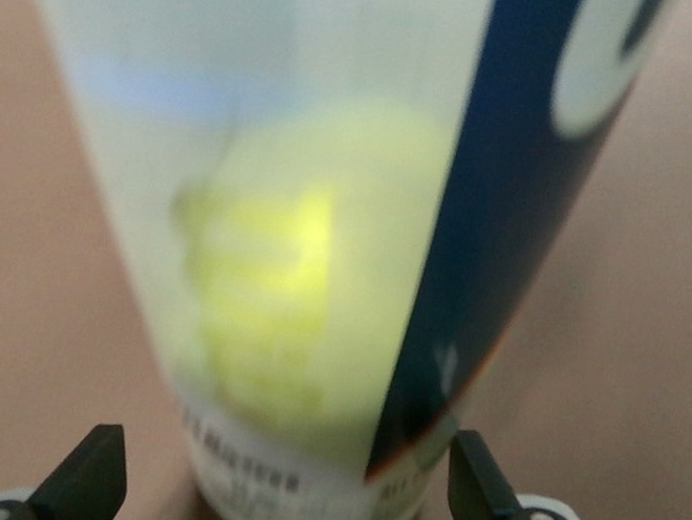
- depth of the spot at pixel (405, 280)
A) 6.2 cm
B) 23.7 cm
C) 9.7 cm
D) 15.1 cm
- C
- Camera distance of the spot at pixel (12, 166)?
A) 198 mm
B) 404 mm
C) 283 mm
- C
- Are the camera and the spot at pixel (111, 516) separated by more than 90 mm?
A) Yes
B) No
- A
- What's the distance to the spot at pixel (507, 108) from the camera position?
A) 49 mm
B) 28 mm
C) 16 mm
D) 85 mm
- D
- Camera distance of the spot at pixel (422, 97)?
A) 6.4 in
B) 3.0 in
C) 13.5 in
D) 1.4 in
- B
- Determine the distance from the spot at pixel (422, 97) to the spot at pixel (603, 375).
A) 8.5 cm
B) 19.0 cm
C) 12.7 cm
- B
